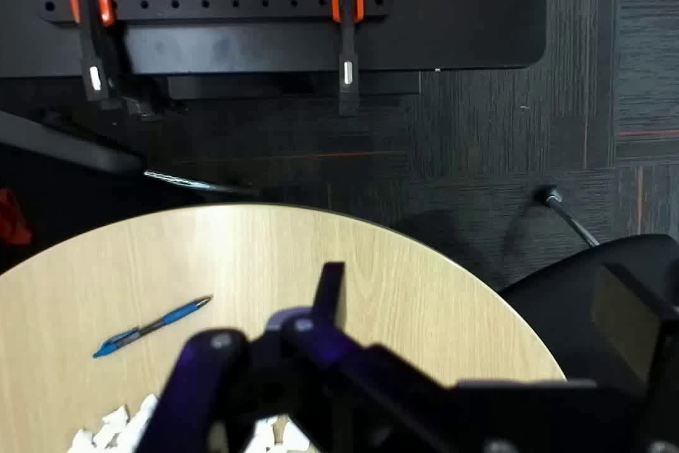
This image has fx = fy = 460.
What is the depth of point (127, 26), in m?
0.422
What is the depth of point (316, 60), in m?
0.442
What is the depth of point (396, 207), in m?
1.436
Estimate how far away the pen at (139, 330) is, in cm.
52.3
